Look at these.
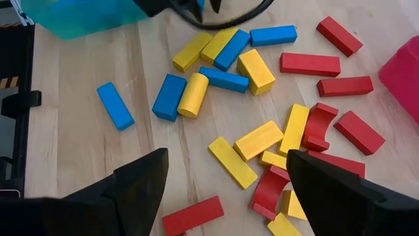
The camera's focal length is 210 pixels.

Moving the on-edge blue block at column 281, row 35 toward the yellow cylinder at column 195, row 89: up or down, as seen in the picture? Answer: down
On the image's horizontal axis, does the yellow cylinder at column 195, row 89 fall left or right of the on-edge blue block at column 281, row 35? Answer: left
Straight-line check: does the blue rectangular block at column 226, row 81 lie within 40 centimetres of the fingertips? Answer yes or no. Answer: yes
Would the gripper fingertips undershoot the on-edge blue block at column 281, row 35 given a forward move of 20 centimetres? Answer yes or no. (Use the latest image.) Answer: yes
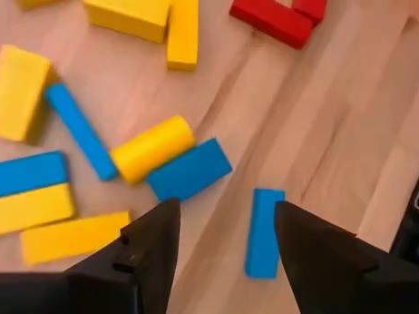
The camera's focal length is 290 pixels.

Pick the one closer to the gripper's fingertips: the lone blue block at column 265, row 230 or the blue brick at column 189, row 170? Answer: the blue brick
